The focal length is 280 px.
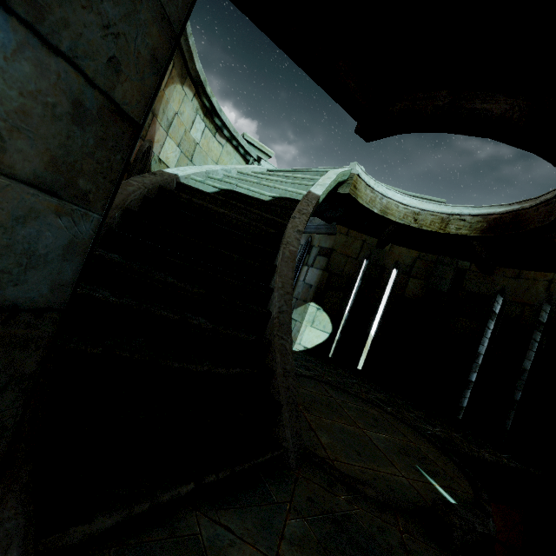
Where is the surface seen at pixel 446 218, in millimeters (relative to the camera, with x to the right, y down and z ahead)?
(3528, -1243, 5805)

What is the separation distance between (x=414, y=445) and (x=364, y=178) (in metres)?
4.90

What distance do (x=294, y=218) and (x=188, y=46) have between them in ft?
9.71

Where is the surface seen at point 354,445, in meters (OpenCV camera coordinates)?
(0.99, 2.17, 3.62)

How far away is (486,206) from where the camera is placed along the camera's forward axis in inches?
212

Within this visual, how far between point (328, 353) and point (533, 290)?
5349mm

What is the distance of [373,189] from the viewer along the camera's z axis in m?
5.97

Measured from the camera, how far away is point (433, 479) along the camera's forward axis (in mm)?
3516

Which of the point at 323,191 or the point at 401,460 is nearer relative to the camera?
the point at 401,460

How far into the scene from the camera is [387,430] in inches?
182

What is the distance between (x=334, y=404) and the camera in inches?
193

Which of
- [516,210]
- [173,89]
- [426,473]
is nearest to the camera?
[426,473]

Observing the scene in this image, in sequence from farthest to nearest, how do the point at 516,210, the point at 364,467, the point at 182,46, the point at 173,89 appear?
the point at 516,210, the point at 173,89, the point at 182,46, the point at 364,467

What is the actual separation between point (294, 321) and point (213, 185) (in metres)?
5.45

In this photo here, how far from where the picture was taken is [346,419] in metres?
4.42

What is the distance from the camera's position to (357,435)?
13.0 feet

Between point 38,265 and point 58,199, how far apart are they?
0.70ft

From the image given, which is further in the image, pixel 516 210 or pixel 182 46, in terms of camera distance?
pixel 516 210

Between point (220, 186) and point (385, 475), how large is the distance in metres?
4.79

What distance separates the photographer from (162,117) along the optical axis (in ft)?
14.3

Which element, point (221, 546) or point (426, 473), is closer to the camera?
point (221, 546)

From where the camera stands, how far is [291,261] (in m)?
3.95

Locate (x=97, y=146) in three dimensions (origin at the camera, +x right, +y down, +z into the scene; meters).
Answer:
(-0.59, -0.43, 0.91)
